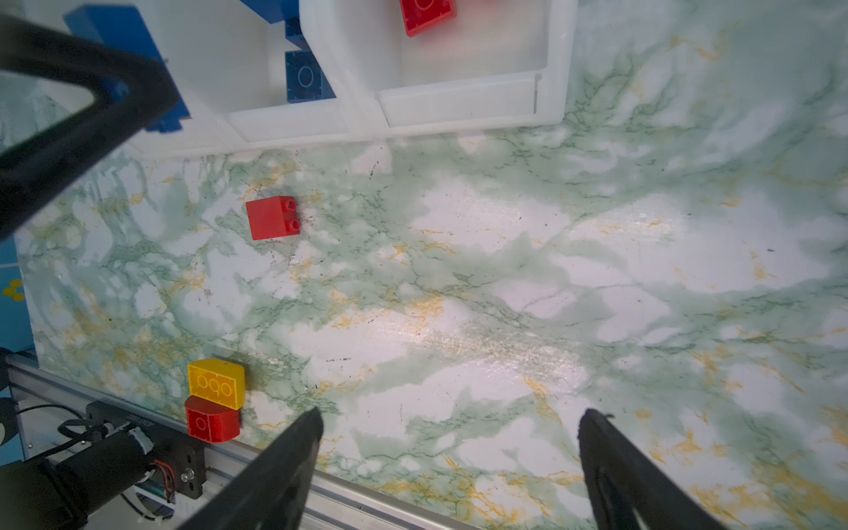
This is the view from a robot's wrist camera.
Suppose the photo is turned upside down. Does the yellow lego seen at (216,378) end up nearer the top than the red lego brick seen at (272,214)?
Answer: yes
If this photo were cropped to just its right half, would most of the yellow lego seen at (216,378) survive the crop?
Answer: no
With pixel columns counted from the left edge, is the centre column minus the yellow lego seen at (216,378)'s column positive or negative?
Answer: positive
